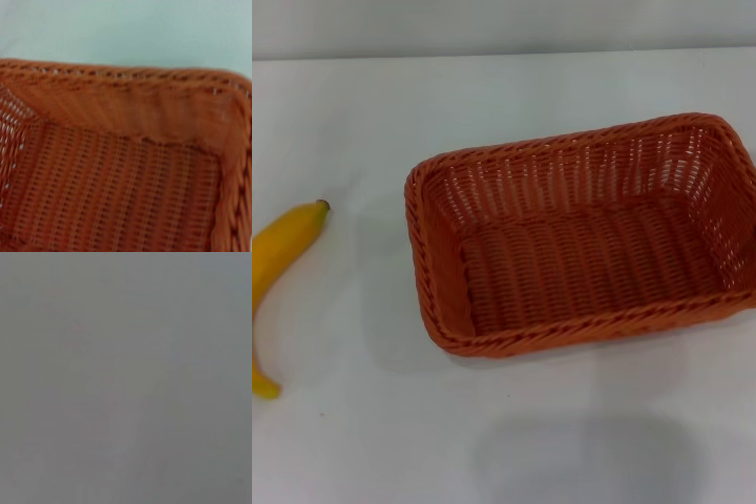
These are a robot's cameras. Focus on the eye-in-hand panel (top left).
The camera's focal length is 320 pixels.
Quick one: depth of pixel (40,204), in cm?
32.7
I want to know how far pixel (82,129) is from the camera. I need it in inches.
13.3
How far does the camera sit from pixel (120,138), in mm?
322
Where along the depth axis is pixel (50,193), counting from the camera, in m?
0.327
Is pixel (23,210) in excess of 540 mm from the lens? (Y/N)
N
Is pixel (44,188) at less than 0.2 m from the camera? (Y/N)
N
